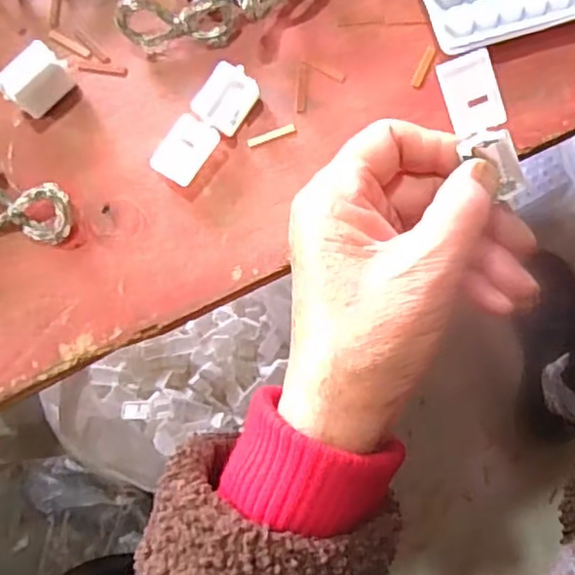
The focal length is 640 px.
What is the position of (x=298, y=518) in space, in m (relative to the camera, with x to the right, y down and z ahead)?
(0.005, 0.076, 0.210)

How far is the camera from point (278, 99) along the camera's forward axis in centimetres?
29.2

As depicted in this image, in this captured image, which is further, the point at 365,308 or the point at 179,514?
the point at 179,514

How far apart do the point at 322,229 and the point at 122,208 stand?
0.112m

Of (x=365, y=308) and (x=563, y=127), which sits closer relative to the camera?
(x=365, y=308)

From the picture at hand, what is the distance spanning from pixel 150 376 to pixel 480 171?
60.1 centimetres

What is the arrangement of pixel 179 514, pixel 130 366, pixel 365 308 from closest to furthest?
pixel 365 308 → pixel 179 514 → pixel 130 366

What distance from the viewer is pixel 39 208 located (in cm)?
29.6

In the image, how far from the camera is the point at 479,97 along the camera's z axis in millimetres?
228

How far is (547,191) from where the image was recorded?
0.700 metres

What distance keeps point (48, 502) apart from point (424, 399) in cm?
43.9

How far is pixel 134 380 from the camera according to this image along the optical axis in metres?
0.753

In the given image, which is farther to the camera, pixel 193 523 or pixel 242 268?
pixel 242 268

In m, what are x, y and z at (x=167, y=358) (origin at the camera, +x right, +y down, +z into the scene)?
(-0.129, 0.081, 0.757)

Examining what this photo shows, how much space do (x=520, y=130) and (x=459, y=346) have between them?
54.6cm

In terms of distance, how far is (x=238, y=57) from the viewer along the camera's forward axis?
30.1cm

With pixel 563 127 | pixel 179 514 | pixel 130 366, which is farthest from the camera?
pixel 130 366

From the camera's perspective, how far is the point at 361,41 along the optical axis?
293 millimetres

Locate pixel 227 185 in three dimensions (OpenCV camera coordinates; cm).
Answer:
(-2.4, -4.4, 28.8)

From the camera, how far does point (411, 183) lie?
24.6cm

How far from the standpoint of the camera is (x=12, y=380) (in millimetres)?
282

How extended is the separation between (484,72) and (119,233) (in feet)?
0.541

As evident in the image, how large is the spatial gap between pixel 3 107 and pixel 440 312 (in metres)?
0.224
